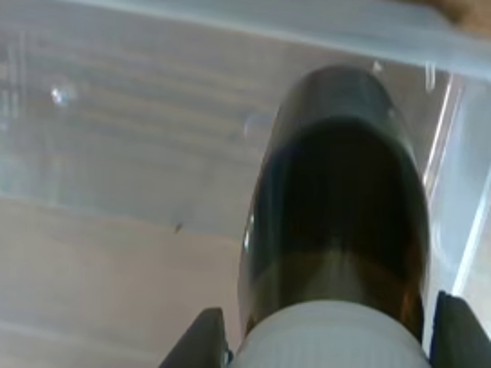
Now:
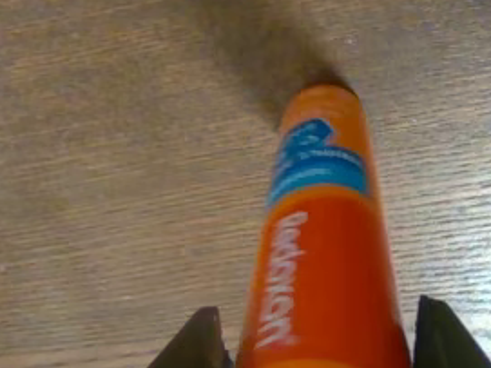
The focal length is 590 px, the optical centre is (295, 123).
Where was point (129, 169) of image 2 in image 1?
out of view
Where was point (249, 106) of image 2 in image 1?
out of view
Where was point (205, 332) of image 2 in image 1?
on the gripper
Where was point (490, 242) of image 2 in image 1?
out of view
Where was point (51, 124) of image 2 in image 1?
out of view
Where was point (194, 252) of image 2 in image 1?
out of view
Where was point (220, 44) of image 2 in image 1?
out of view
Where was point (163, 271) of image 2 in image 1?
out of view
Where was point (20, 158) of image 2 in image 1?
out of view
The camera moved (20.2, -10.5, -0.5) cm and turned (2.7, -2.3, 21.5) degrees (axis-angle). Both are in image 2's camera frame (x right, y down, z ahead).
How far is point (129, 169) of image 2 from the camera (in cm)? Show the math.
In image 1: out of view, so can't triangulate
Depth ≈ 19.9 cm
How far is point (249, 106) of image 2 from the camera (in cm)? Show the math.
In image 1: out of view, so can't triangulate
Depth ≈ 19.0 cm
